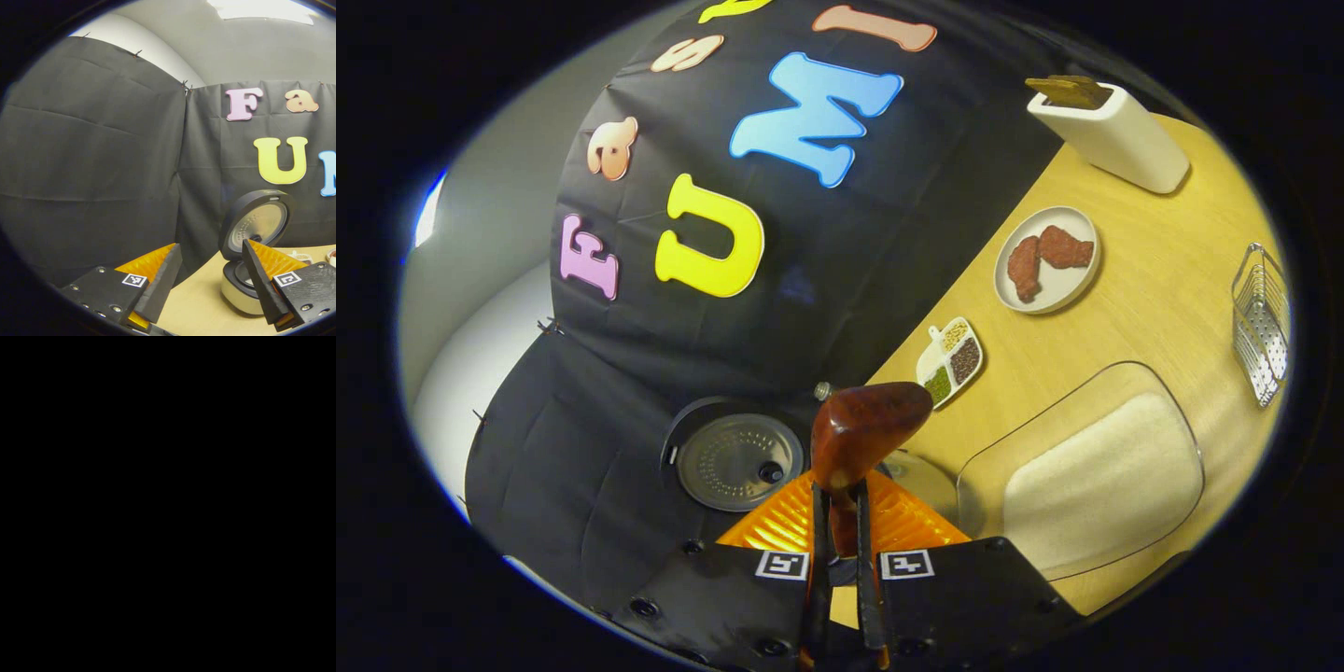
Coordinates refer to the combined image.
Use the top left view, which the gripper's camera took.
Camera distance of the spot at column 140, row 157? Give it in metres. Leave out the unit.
0.933
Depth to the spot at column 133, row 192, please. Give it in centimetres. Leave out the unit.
86.7
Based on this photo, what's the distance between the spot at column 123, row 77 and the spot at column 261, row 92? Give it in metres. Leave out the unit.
1.062
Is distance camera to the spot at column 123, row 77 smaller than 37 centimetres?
no
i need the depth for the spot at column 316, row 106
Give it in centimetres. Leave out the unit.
58.2
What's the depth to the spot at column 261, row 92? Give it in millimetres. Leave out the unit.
886
